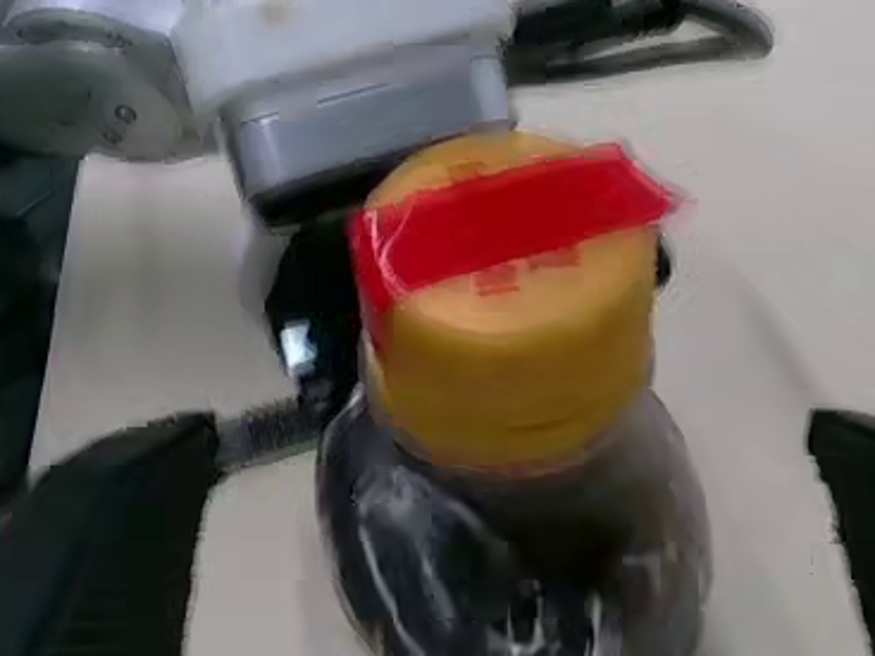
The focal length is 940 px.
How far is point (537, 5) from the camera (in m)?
0.15
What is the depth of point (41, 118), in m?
0.25
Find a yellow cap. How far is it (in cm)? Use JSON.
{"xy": [509, 375], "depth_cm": 8.4}
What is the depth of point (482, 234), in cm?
8.8
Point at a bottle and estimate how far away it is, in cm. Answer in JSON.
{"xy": [513, 516], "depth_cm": 10.4}
